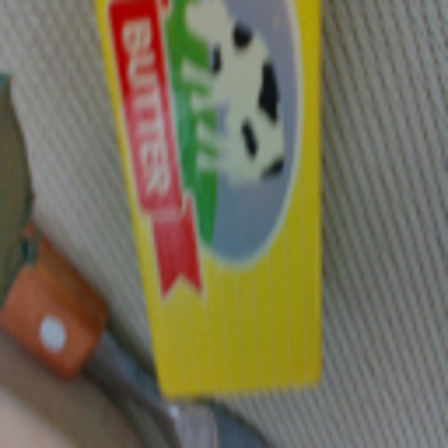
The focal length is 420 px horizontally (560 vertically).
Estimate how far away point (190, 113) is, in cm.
6.3
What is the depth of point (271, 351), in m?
0.077
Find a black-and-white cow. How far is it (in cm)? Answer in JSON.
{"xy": [243, 78], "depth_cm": 6.2}
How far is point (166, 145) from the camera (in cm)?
6.5
